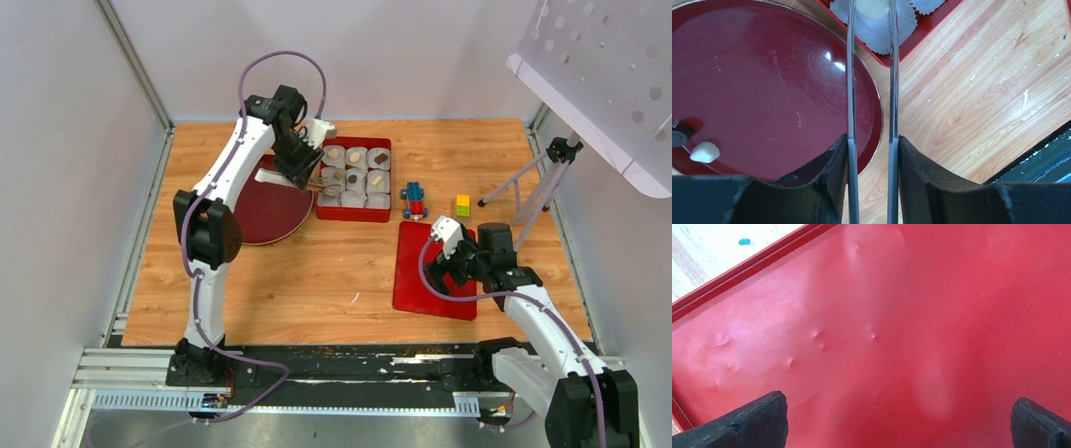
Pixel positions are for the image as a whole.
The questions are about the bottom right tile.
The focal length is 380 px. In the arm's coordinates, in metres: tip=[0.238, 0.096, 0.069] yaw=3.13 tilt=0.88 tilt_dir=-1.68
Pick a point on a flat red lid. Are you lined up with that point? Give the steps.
Flat red lid: pixel (941, 324)
Spot straight below the gripper: (891, 390)
Gap right in the image ≈ 0.027 m
Gap up in the image ≈ 0.035 m
Image right, in the arm's axes = (cos(yaw), sin(yaw)) = (cos(3.13), sin(3.13)) = (-1.000, 0.012)
Image up, in the arm's axes = (-sin(yaw), cos(yaw)) = (-0.012, -1.000)
Move = gap right × image right + gap up × image up = 0.027 × (-1.000, 0.012) + 0.035 × (-0.012, -1.000) = (-0.027, -0.035) m
Goal = tip + move = (0.238, 0.096) + (-0.027, -0.035) = (0.211, 0.061) m
Length of the move = √((-0.027)² + (-0.035)²) = 0.044 m
Lined up (within 0.02 m)? 0.044 ≥ 0.02, so no
